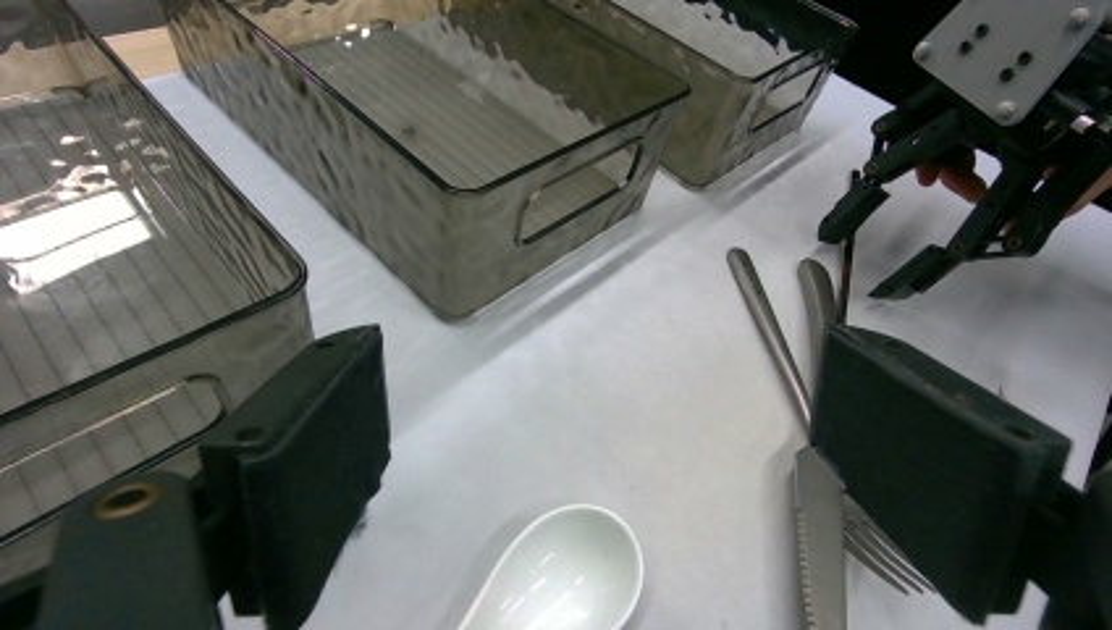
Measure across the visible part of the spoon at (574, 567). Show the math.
True size ≈ 5.0 cm
Opposite edges: (494, 567), (641, 567)
Apparent size = 641 - 494 = 147 px
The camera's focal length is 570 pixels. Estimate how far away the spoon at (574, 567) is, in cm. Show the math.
Depth = focal length · true size / apparent size = 570 · 5.0 / 147 = 19.4 cm
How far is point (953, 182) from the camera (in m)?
0.30
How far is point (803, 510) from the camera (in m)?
0.22
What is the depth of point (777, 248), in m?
0.34
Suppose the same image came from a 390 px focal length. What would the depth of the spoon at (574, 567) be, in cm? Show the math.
Depth = focal length · true size / apparent size = 390 · 5.0 / 147 = 13.3 cm
